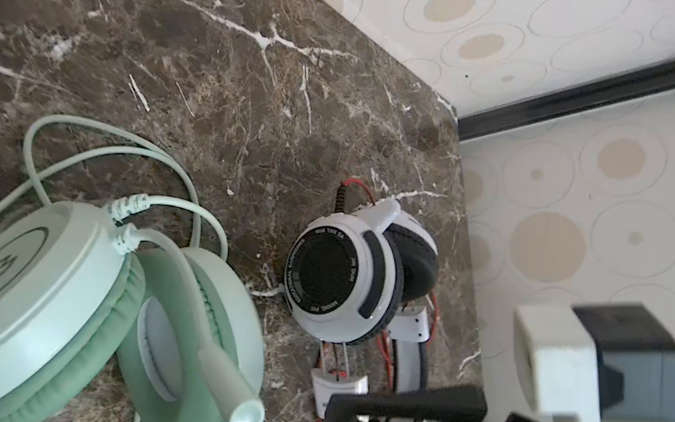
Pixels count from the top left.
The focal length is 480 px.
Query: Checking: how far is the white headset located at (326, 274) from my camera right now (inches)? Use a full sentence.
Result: From where the picture was taken, the white headset located at (326, 274) is about 15.0 in away.
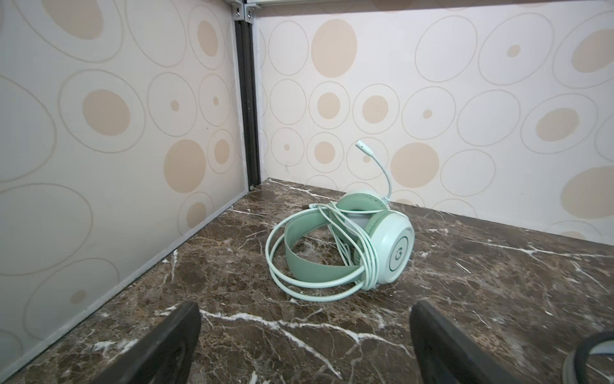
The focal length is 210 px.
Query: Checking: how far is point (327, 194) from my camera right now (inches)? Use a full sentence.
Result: From where the picture was taken, point (327, 194) is about 22.8 in away.
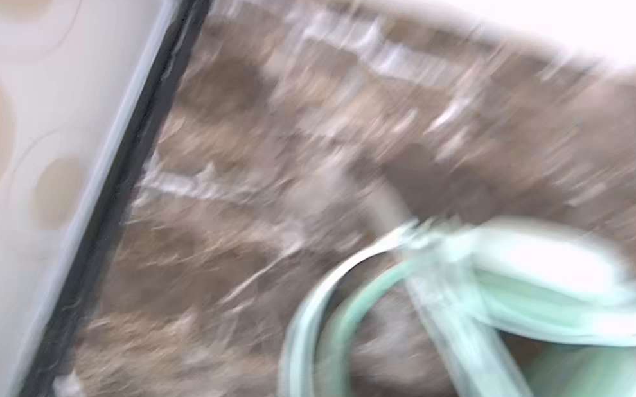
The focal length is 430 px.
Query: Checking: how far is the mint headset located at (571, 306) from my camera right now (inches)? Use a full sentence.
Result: From where the picture was taken, the mint headset located at (571, 306) is about 8.6 in away.
